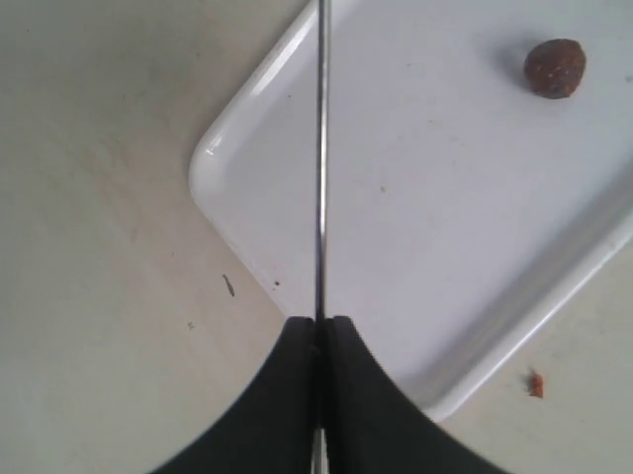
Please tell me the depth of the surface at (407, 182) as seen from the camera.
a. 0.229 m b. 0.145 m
a.
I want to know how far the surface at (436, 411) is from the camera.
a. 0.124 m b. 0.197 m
b.
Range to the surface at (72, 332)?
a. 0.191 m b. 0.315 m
b.
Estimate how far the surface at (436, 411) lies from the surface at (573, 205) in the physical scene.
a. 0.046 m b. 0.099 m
b.
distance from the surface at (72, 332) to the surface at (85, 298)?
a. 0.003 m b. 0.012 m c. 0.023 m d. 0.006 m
c.
